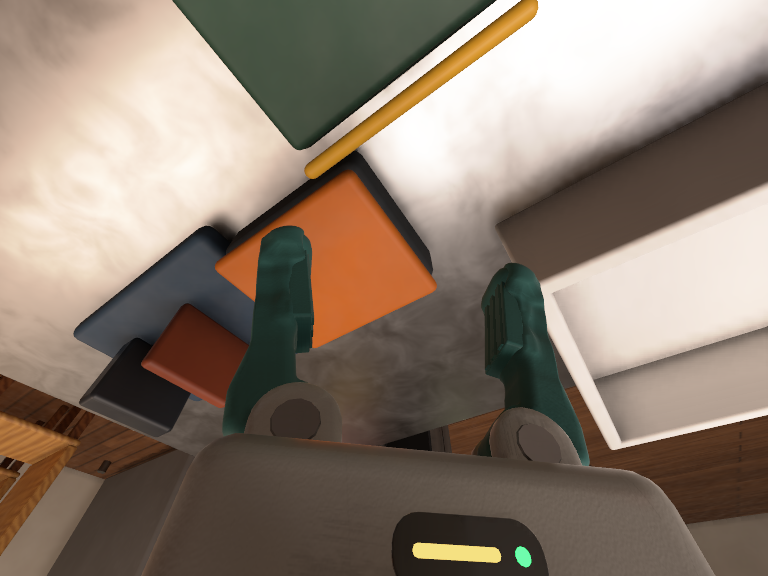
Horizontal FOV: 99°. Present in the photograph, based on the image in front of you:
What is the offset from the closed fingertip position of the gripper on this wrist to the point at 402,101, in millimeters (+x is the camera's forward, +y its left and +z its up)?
(58, -4, 96)

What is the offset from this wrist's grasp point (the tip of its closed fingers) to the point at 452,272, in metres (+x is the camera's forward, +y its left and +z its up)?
(0.236, -0.068, 0.010)

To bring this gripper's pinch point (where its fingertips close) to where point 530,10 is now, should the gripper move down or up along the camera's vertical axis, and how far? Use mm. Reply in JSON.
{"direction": "up", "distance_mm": 125}

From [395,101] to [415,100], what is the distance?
11 mm

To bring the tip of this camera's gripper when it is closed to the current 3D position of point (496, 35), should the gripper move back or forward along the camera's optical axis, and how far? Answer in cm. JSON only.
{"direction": "forward", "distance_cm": 3.9}

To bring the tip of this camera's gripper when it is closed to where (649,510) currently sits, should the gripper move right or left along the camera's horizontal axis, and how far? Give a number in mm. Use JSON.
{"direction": "right", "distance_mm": 32}

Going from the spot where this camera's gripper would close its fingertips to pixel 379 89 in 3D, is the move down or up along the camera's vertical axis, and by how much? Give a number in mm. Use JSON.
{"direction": "up", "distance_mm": 118}

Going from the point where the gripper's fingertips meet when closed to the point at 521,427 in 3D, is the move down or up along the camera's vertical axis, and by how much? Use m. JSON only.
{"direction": "down", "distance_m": 0.037}

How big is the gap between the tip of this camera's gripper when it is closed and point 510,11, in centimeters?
14.1

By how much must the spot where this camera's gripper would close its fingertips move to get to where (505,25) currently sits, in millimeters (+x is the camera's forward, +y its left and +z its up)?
(36, -52, 120)

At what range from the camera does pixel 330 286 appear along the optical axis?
0.289m

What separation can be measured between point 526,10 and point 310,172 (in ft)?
0.452

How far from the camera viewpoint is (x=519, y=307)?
0.105m

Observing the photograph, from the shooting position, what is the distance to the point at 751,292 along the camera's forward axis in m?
0.357

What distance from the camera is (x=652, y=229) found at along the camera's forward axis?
8.50 inches

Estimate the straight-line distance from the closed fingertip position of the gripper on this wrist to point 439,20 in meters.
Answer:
0.154

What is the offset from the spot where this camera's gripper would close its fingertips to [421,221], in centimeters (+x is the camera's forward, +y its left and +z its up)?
(19.6, -3.0, 5.8)

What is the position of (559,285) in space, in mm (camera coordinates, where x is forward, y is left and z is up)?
(240, -129, 2)

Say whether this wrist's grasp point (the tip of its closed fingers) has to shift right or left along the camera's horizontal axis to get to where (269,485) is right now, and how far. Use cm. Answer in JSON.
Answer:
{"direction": "left", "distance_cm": 2.1}
